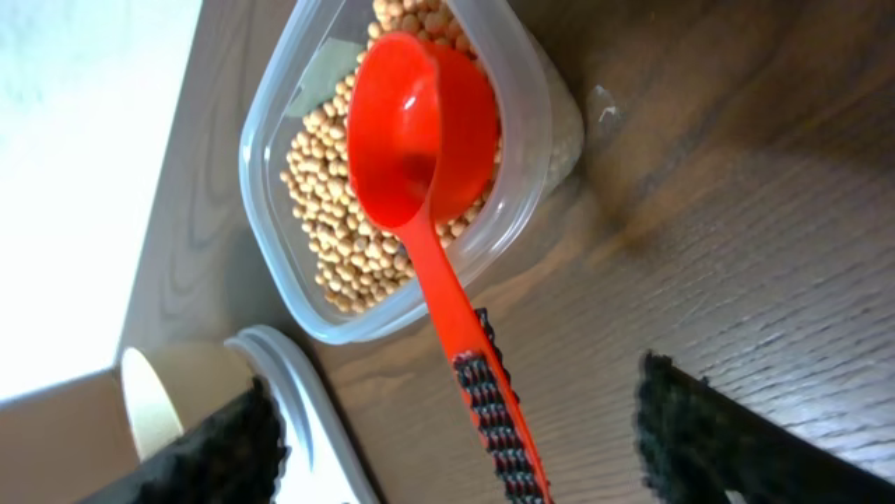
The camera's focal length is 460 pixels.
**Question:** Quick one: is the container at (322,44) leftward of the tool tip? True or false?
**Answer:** true

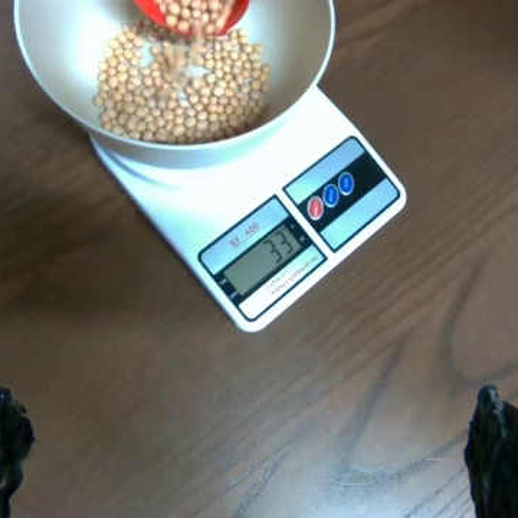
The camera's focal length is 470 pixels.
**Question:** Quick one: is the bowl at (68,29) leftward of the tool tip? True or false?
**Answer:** true

